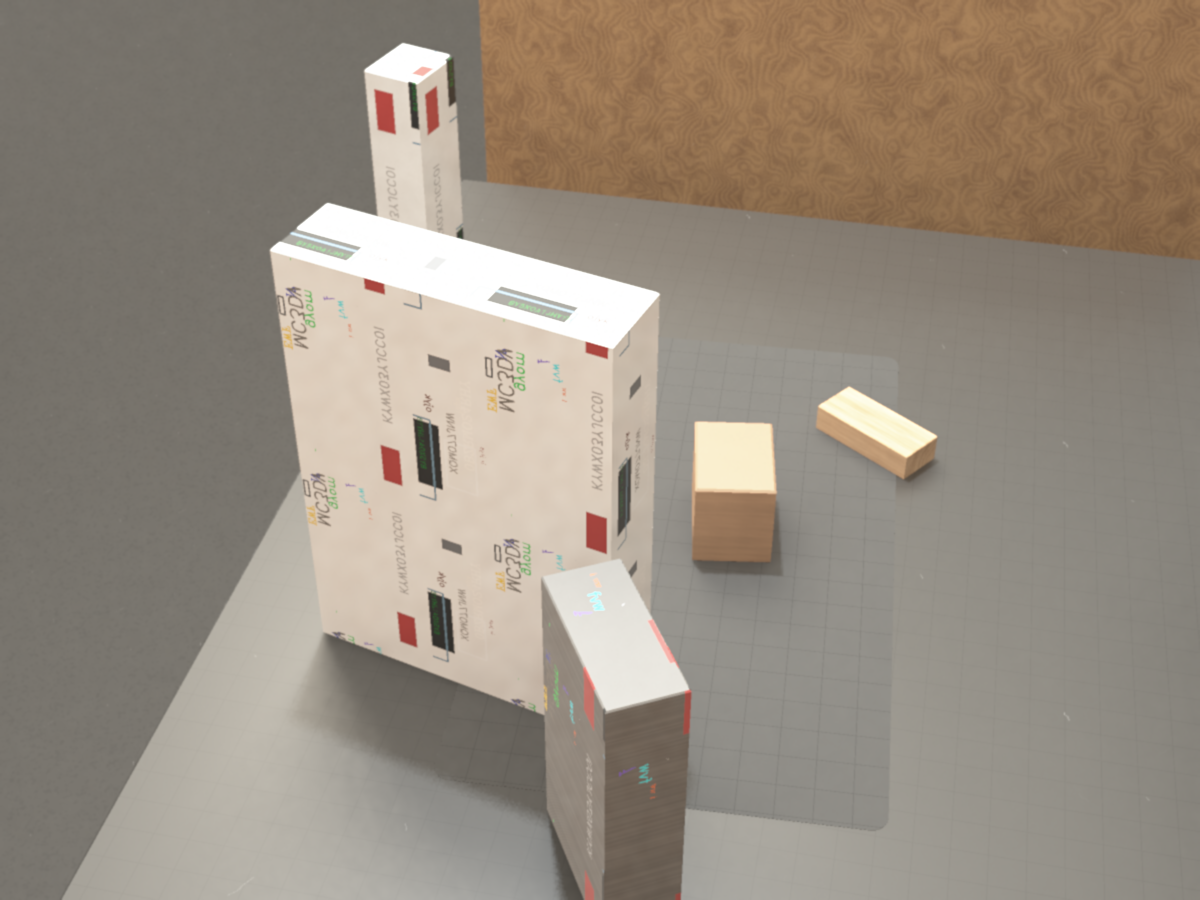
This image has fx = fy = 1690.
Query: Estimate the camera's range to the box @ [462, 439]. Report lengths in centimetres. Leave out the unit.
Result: 85.2
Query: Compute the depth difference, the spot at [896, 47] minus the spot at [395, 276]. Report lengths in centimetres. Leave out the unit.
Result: 57.4
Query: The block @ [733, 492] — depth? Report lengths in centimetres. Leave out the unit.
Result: 101.6
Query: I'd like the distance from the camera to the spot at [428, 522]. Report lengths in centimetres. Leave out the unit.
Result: 90.1
